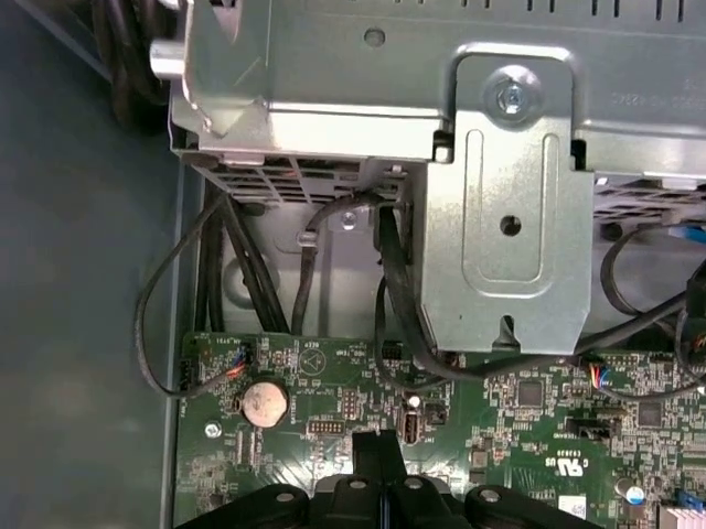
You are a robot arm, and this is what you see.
Input: Tell me how far into the scene the metal drive cage at pixel 507,198 sits, measured from the camera. A rough figure will do.
Output: 12 centimetres
Input: What is the depth value of point 257,317? A rough figure will do.
Output: 22 centimetres
Input: When you look at this picture and think about how far things are from the camera, which would you say is nearer, point 68,57 or the coin battery at pixel 266,405?
Output: point 68,57
Input: Say the depth of point 537,158. A rough figure will do.
Output: 12 centimetres
Input: Farther one, point 569,308 or point 519,505?
Output: point 569,308
Input: Which of these is closer to the viewer: point 309,131 or point 295,363?
Output: point 309,131
